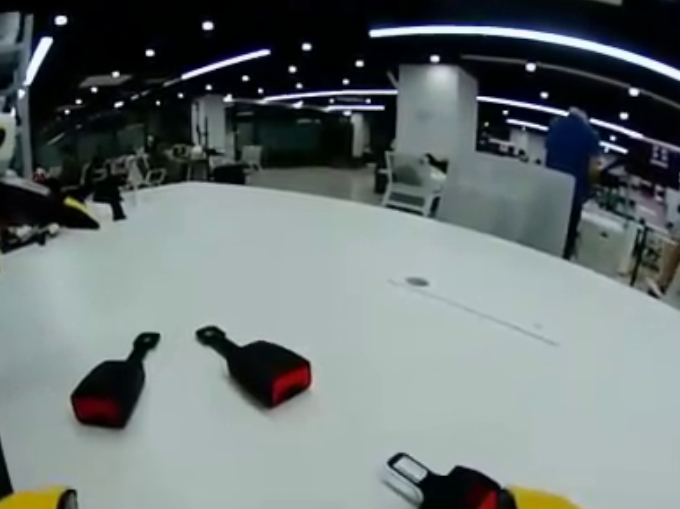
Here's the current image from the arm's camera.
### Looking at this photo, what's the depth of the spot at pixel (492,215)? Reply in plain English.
The spot at pixel (492,215) is at a depth of 1.140 meters.

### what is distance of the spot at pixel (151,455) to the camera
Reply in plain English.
The photo places the spot at pixel (151,455) at a depth of 0.218 meters.

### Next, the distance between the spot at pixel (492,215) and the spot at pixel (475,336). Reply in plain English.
From the spot at pixel (492,215) to the spot at pixel (475,336) it is 0.788 meters.

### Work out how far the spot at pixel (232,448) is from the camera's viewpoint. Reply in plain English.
The spot at pixel (232,448) has a depth from the camera of 0.240 meters.

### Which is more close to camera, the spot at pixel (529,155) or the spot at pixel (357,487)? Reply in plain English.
When the spot at pixel (529,155) and the spot at pixel (357,487) are compared by distance to the camera, the closer is the spot at pixel (357,487).

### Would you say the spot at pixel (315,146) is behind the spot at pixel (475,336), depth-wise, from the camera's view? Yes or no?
Yes.

